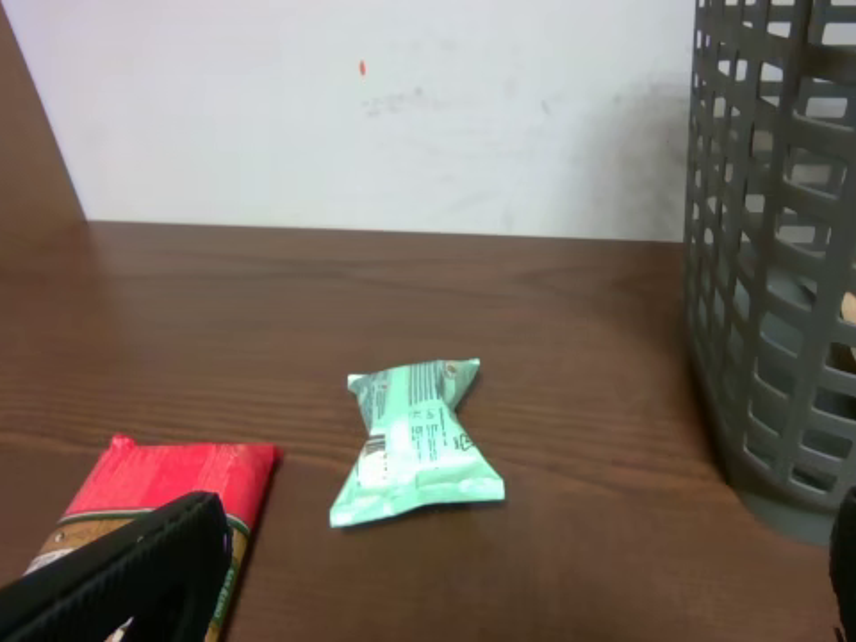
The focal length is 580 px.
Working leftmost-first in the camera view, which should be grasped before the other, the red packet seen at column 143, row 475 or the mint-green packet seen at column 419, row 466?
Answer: the red packet
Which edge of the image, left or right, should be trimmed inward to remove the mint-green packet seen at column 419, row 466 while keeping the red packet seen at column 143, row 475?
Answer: right
